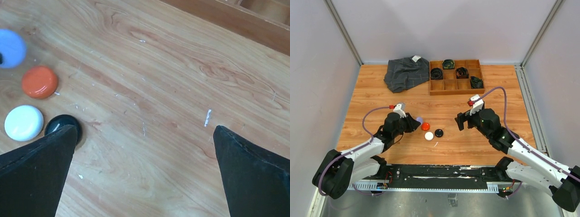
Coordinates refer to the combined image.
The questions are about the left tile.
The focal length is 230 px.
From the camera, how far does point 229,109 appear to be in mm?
324

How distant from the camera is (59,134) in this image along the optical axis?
5.10 inches

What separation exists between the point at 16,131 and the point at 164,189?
0.206 m

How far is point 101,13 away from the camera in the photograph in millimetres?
386

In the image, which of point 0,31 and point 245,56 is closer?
point 0,31

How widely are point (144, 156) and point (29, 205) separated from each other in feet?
0.721

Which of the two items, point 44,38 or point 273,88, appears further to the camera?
point 44,38

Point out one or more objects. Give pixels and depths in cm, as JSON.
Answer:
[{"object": "streaky wooden worktop", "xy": [162, 67], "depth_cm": 34.9}]

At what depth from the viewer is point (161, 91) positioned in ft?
1.109

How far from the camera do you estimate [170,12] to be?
379 millimetres

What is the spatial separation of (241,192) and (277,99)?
269 mm

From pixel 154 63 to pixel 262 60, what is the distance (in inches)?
6.48

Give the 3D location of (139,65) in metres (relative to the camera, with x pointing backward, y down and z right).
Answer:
(-0.353, -0.065, -0.008)

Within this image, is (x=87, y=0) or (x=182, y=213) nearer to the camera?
(x=182, y=213)

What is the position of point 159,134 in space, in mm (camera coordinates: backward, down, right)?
(-319, 35, 20)

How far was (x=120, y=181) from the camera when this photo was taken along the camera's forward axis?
0.303 metres

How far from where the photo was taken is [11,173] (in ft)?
0.280

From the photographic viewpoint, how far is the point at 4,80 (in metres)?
0.357
